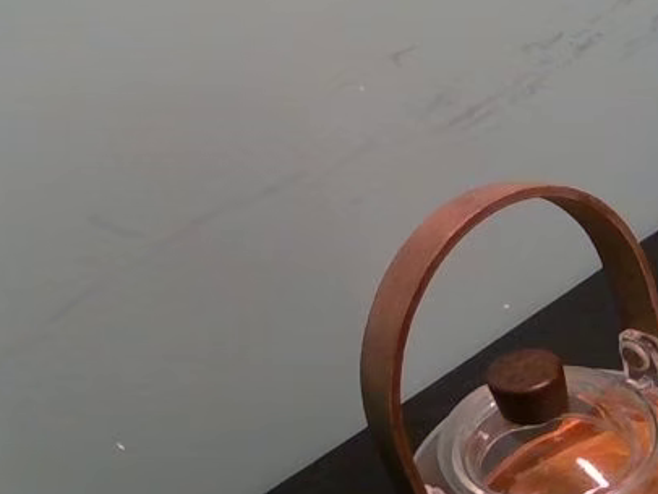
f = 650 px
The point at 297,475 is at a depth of 46.8 cm.
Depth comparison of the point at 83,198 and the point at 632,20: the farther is the point at 632,20.
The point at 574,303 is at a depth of 48.2 cm.
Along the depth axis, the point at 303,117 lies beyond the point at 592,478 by 20.2 cm.
